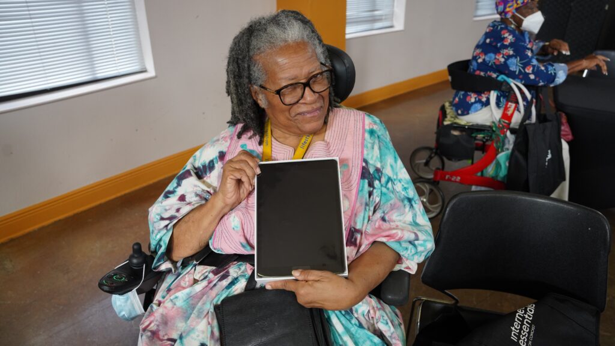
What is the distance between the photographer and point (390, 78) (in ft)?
16.7

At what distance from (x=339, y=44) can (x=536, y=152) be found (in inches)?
90.6

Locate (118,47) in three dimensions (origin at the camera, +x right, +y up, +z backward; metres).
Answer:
(-1.28, 0.86, -2.80)

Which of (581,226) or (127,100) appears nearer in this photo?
(581,226)

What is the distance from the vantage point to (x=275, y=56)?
1.17 m

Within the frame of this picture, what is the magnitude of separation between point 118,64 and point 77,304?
63.4 inches

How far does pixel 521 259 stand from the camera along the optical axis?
48.7 inches

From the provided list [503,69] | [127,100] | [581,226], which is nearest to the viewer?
[581,226]

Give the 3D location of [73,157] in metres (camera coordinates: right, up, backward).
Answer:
(-1.54, 0.10, -2.71)

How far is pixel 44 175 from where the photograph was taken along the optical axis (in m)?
2.62

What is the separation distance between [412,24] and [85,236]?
165 inches

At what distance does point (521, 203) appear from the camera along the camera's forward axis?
3.94 ft

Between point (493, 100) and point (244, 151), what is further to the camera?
point (493, 100)

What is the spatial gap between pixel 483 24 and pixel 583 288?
5.51 metres

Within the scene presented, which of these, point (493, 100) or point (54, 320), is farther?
point (493, 100)

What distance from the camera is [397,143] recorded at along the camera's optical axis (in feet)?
12.4

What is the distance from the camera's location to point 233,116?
1.34m

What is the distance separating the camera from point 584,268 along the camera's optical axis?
1144 mm

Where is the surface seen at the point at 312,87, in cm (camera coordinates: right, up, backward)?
(1, 25, -121)

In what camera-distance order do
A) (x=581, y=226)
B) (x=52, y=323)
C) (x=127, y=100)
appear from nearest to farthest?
(x=581, y=226) < (x=52, y=323) < (x=127, y=100)

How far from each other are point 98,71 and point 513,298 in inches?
113

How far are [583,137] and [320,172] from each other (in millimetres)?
2019

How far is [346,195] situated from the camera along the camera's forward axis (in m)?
1.23
